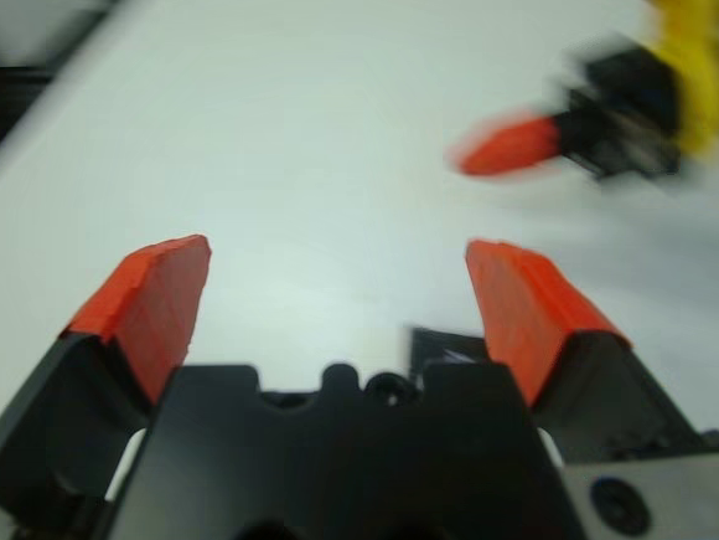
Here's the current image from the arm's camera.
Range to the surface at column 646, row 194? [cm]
28.9cm

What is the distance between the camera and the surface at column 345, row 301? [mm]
277mm

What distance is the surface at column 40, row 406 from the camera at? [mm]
58mm

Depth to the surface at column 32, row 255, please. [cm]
35.4cm

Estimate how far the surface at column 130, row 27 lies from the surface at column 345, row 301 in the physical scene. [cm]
62.8cm

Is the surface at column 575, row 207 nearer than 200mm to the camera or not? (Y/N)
N

